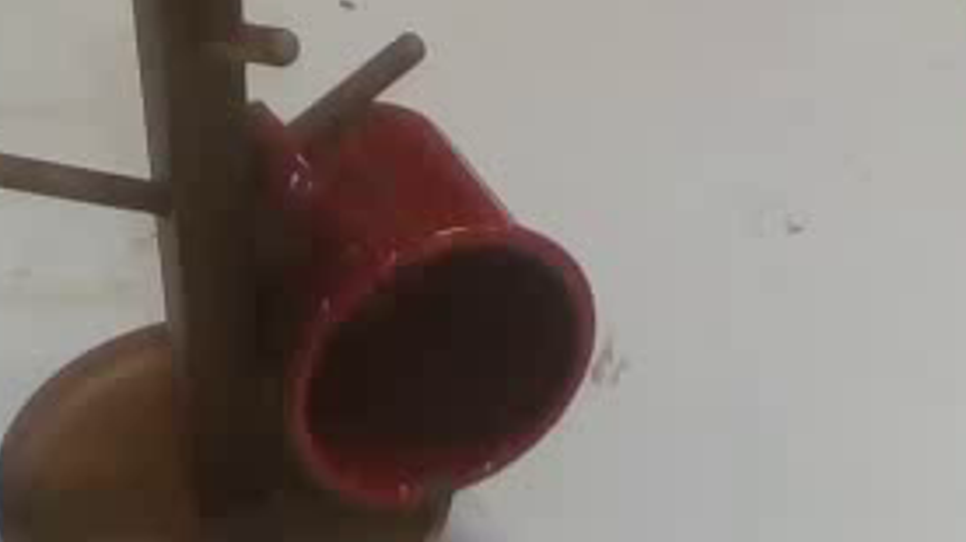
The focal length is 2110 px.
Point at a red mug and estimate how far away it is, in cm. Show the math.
Pixel: (435, 326)
Edge pixels: (412, 114), (445, 490)
Size in the image = √((445 − 412)² + (490 − 114)²) = 377 px
True size ≈ 11.7 cm
Distance from the camera = focal length × true size / size in the image = 2110 × 11.7 / 377 = 65.5 cm
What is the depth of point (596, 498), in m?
0.699
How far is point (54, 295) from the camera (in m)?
0.763
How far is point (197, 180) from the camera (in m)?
0.572
